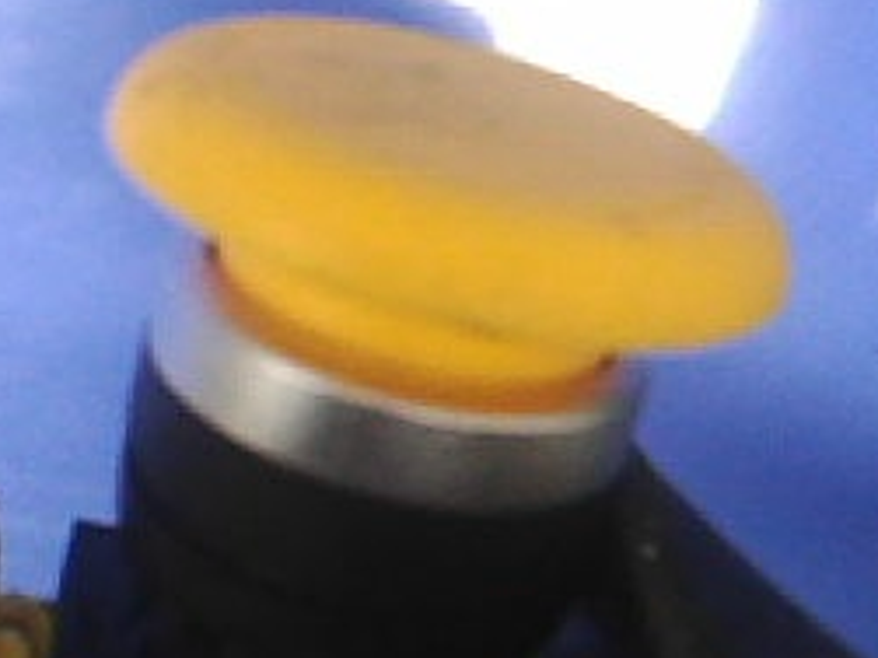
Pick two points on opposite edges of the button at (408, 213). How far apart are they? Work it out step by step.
Real size ≈ 4.4 cm
Opposite edges: (114, 146), (782, 300)
Apparent size = √((782 − 114)² + (300 − 146)²) = 686 px
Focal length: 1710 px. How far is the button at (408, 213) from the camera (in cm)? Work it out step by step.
Depth = focal length × real size / apparent size = 1710 × 4.4 / 686 = 11.0 cm
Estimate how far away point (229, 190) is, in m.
0.104
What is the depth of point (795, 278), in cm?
16.9
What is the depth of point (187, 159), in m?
0.107
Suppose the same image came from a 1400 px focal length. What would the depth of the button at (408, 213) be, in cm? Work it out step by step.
Depth = focal length × real size / apparent size = 1400 × 4.4 / 686 = 9.0 cm
